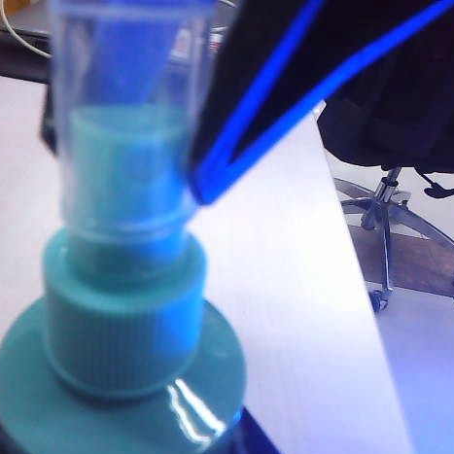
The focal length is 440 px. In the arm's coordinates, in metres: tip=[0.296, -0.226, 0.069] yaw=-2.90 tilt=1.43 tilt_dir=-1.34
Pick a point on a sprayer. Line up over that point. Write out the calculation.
Sprayer: pixel (121, 330)
Spot straight below the gripper: (120, 411)
Offset right in the picture ≈ 0.001 m
Offset up in the picture ≈ -0.008 m (as if seen from straight overhead; perspective puts the point's pixel above the landing spot)
Picture right, in the arm's axes = (cos(yaw), sin(yaw)) = (cos(-2.90), sin(-2.90)) = (-0.971, -0.239)
Picture up, in the arm's axes = (-sin(yaw), cos(yaw)) = (0.239, -0.971)
Move = offset right * picture right + offset up * picture up = 0.001 * (-0.971, -0.239) + (-0.008) * (0.239, -0.971) = (-0.003, 0.008) m
Goal = tip + move = (0.296, -0.226) + (-0.003, 0.008) = (0.293, -0.218) m
Length of the move = sqrt((-0.003)^2 + 0.008^2) = 0.009 m
Lined up before the move (within 0.02 m)? 0.009 < 0.02, so yes
